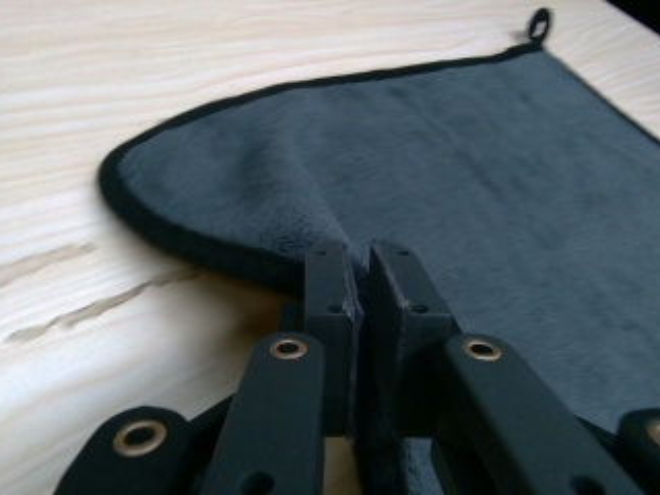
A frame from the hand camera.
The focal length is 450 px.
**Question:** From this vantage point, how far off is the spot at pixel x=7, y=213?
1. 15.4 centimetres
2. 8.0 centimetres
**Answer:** 1

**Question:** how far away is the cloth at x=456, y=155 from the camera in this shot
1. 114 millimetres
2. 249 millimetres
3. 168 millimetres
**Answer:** 2

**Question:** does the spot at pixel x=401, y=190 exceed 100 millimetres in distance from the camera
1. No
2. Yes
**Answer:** 2

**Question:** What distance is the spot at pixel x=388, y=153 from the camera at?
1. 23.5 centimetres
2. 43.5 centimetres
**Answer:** 1

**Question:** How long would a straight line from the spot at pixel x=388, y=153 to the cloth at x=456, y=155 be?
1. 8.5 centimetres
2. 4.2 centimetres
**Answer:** 2

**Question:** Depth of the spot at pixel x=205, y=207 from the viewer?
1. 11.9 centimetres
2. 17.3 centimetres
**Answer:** 2

